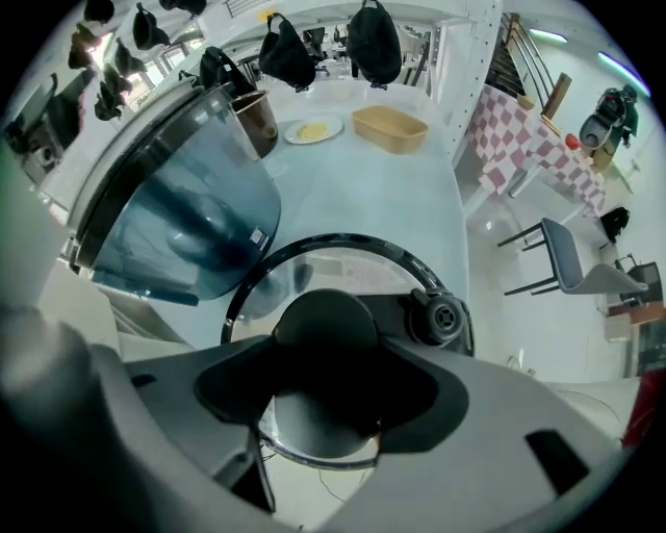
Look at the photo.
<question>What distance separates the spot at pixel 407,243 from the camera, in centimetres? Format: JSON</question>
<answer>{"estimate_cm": 21.5}</answer>
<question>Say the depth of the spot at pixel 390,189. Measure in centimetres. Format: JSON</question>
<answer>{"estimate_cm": 24.8}</answer>
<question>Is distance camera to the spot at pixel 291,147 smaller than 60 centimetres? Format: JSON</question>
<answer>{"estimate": true}</answer>
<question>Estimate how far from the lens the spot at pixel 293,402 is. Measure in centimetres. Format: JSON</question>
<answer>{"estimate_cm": 8.2}</answer>
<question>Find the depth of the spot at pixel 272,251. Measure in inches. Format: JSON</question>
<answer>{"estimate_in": 9.1}</answer>
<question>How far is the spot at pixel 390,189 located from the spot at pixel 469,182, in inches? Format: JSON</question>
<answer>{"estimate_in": 48.9}</answer>
